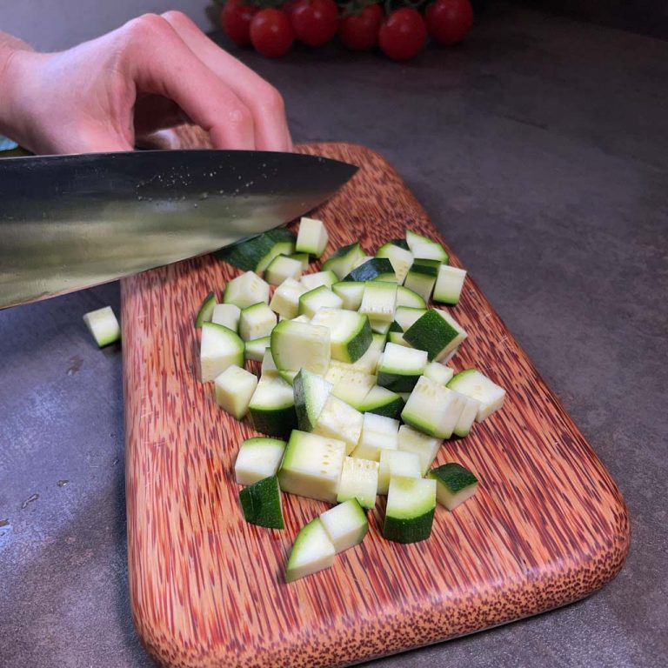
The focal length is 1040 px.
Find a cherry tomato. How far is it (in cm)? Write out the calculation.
Position in the image: (403, 34)
Endpoints: (392, 59), (413, 9)
Apparent size = √((413 − 392)² + (59 − 9)²) = 54 px
True size ≈ 3.5 cm
Depth = focal length × true size / apparent size = 1040 × 3.5 / 54 = 67.4 cm
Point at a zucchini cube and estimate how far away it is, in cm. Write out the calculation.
Position in the image: (312, 466)
Endpoints: (307, 432), (316, 498)
Apparent size = √((316 − 307)² + (498 − 432)²) = 67 px
True size ≈ 2.2 cm
Depth = focal length × true size / apparent size = 1040 × 2.2 / 67 = 34.1 cm
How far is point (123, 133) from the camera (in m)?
0.440
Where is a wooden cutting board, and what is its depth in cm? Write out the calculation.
Position in the image: (378, 578)
Endpoints: (126, 461), (626, 526)
Apparent size = √((626 − 126)² + (526 − 461)²) = 504 px
True size ≈ 16.8 cm
Depth = focal length × true size / apparent size = 1040 × 16.8 / 504 = 34.7 cm
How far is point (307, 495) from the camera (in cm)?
35.3
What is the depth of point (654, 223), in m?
0.491
